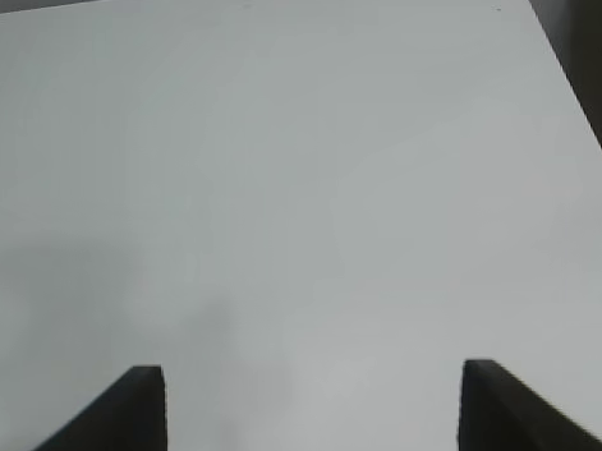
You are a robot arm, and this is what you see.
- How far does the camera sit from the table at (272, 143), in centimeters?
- I'd say 51.7 cm.
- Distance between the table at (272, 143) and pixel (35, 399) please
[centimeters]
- Somewhere around 25.5 cm.
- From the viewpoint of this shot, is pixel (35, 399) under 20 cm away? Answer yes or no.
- no
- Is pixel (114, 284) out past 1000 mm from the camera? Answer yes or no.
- no
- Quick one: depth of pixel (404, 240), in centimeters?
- It's 45.5 cm away.
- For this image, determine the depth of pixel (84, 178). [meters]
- Depth: 0.500 m.
